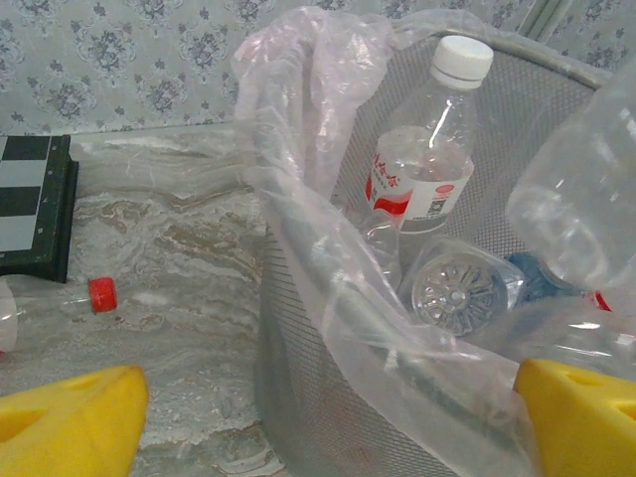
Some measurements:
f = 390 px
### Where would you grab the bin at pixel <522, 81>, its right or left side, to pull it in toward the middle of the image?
left

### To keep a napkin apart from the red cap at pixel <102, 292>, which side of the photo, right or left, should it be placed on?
right

